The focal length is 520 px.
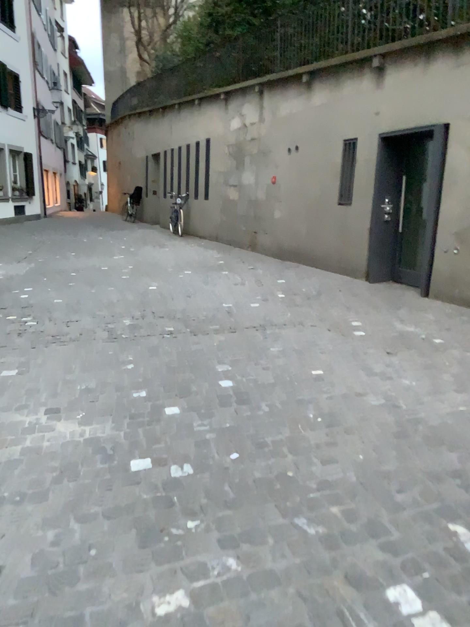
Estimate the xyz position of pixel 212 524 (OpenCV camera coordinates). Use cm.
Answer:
(-8, 86, 204)

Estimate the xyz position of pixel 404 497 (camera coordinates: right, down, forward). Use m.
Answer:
(0.72, 0.81, 2.19)

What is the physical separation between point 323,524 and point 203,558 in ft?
1.62

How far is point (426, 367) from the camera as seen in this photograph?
149 inches

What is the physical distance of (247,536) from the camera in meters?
1.96

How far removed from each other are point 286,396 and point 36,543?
1754 millimetres

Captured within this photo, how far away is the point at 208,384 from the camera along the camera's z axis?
3.51 m

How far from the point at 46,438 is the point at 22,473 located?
0.34m

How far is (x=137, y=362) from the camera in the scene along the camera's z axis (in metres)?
3.96

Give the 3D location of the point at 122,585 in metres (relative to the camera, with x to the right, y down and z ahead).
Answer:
(-0.37, 0.93, 1.72)

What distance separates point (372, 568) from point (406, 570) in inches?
4.5

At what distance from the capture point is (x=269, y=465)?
8.13 feet

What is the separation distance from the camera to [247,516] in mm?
2082

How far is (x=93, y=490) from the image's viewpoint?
90.4 inches

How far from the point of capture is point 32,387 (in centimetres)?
351

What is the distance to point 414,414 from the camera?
9.88 feet

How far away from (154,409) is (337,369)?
140 cm

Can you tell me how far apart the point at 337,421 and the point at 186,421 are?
87 cm
